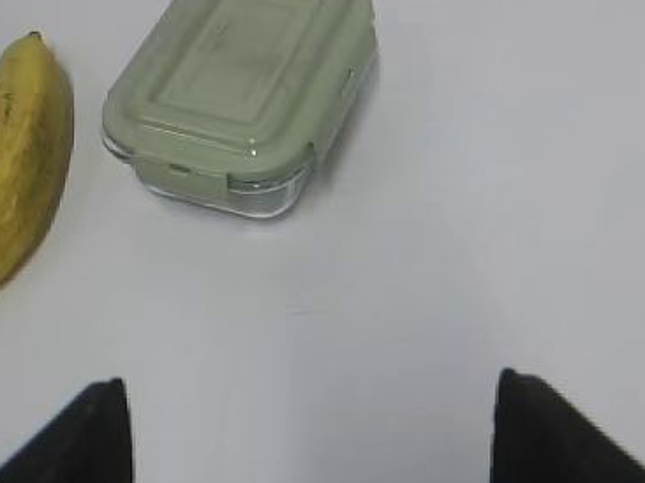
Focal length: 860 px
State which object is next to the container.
A banana is to the left of the container.
How far does the camera sit from point (x=157, y=473)?
351 millimetres
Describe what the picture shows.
A clear container with a green lid and a yellow banana sit on a plain white surface, with two dark gripper fingers at the bottom corners.
How far is it from point (x=157, y=473) over to point (x=275, y=390)?
59 millimetres
Point (x=538, y=457) vs point (x=275, y=390), which is nearer the lens?
point (x=538, y=457)
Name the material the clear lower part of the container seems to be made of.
Clear glass or plastic
What's the distance from my viewpoint to the lunch box located at (x=245, y=80)?
400 millimetres
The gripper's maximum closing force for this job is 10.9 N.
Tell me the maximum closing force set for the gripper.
The maximum closing force is 10.9 N.
